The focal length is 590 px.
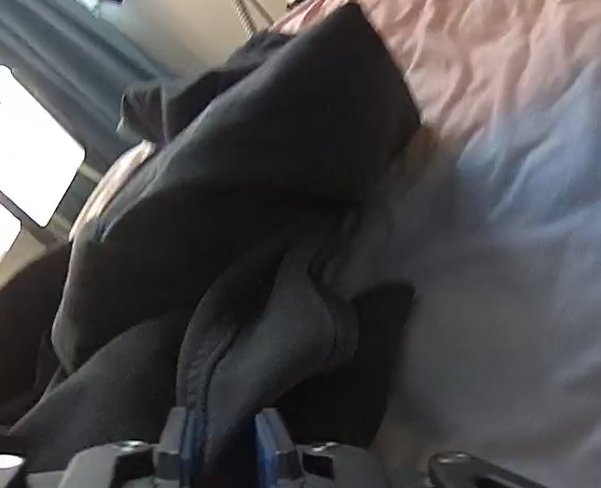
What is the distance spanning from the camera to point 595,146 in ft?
0.88

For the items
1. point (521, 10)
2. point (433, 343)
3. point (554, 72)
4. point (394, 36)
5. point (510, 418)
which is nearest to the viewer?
point (510, 418)

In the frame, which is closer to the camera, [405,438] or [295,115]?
[405,438]

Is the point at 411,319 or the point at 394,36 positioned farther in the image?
the point at 394,36

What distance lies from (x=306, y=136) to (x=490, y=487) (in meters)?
0.23

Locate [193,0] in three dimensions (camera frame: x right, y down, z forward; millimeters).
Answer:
(-314, -767, 1719)

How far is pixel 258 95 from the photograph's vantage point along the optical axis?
11.34 inches

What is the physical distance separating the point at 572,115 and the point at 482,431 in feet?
0.58

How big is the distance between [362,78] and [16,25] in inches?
68.50

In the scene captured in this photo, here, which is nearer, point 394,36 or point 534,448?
point 534,448

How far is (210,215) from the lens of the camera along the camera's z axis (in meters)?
0.28

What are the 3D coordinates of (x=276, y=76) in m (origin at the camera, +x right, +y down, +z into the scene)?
(-0.011, -0.085, 0.291)

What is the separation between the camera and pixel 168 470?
93mm

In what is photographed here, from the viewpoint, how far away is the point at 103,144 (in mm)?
1891

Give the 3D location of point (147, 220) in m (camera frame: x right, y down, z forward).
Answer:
(-0.072, -0.012, 0.274)

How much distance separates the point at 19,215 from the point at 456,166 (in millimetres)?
1248

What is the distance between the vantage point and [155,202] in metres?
0.27

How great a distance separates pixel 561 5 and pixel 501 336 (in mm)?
251

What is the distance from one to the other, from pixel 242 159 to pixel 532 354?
0.16 m

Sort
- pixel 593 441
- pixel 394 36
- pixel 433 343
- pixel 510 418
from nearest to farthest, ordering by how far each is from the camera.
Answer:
pixel 593 441 < pixel 510 418 < pixel 433 343 < pixel 394 36

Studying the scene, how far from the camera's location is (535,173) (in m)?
0.29

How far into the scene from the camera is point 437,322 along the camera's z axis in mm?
271

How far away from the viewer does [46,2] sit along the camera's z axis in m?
1.63
